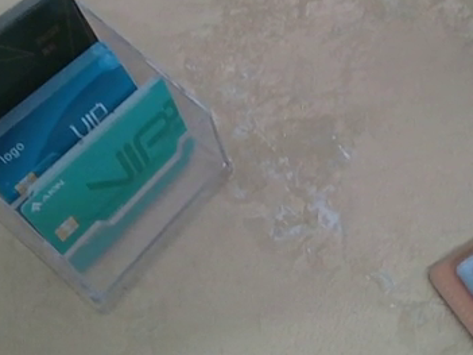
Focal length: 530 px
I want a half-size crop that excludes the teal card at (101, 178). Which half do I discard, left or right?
Left
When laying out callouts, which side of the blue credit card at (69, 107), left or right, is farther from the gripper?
Left
